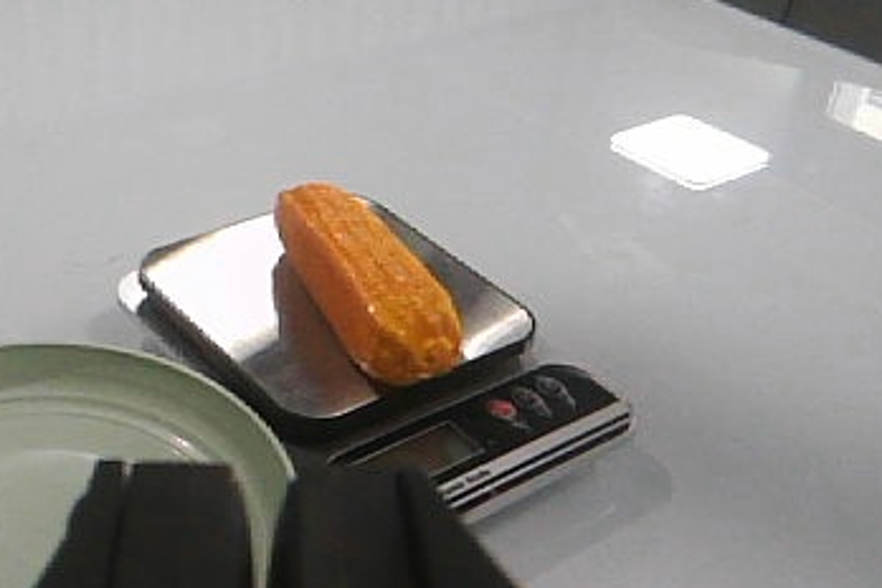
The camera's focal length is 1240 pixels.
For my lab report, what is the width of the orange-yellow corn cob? Roughly 45 mm.
